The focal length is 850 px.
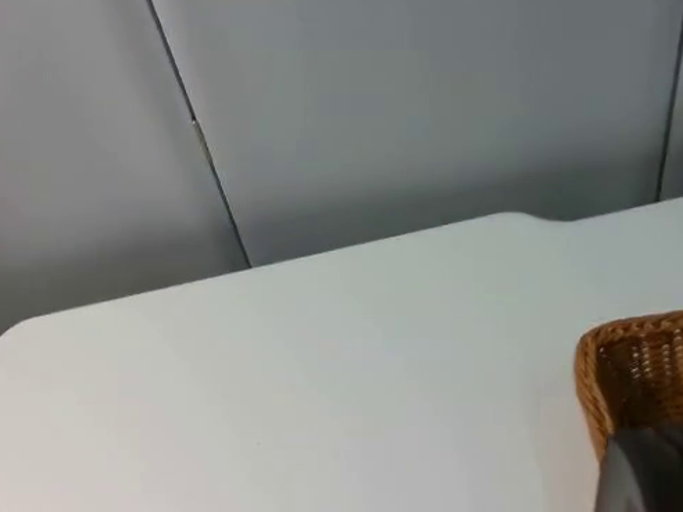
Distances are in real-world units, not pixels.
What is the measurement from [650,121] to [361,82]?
27.7cm

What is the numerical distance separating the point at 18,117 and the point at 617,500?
692 mm

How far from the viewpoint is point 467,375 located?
668mm

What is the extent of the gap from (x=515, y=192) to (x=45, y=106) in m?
0.44

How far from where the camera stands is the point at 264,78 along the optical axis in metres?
0.71

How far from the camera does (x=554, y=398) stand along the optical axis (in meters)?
0.64

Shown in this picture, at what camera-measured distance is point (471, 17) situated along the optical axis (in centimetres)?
69.6

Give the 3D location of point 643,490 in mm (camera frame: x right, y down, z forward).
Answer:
(35, 27, 99)

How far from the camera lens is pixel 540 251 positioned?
739 mm

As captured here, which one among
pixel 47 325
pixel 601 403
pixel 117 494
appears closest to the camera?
pixel 601 403

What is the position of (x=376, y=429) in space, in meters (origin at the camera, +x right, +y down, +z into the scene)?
(0.027, 0.132, 0.651)

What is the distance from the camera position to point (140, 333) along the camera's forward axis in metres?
0.77

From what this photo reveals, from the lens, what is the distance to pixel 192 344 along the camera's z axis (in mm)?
745

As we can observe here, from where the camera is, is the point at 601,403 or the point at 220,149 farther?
the point at 220,149

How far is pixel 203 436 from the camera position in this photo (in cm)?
67.8

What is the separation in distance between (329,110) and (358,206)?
0.386 ft

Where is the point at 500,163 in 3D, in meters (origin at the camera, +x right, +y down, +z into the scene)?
(0.151, -0.089, 0.808)

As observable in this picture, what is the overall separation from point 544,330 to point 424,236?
15.2cm

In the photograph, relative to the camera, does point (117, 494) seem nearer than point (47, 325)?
Yes

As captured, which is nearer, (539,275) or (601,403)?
(601,403)

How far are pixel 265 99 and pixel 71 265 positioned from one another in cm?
27.2

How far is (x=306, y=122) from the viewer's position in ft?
2.47

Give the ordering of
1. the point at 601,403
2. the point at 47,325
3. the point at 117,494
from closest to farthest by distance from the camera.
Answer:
the point at 601,403 < the point at 117,494 < the point at 47,325
